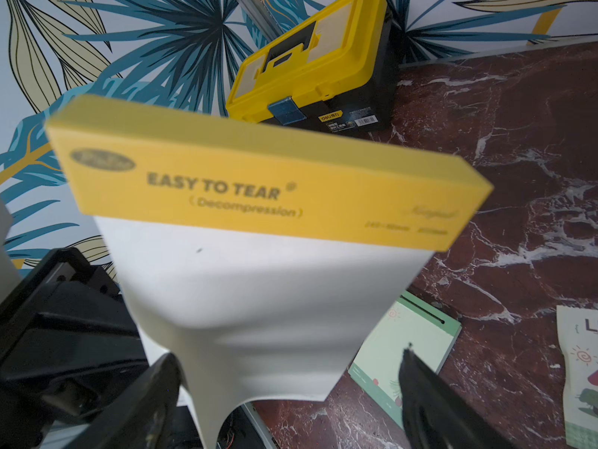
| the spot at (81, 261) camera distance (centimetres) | 15.6 |
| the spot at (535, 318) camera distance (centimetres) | 30.5 |
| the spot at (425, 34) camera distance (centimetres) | 49.0 |
